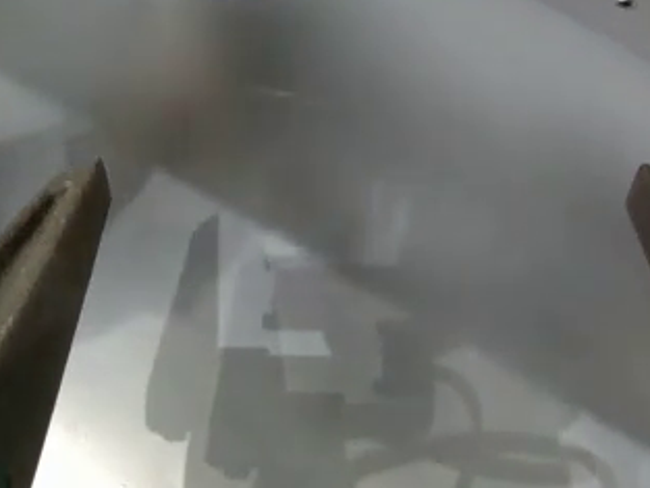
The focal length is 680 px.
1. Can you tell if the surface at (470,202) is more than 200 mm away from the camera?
Yep.
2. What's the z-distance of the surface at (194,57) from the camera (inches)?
About 10.2 in.
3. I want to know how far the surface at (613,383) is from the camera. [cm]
About 24.4 cm.
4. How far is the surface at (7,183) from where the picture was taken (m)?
About 0.225 m.
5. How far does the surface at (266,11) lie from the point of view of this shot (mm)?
About 274 mm.
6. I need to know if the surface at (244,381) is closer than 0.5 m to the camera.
Yep.
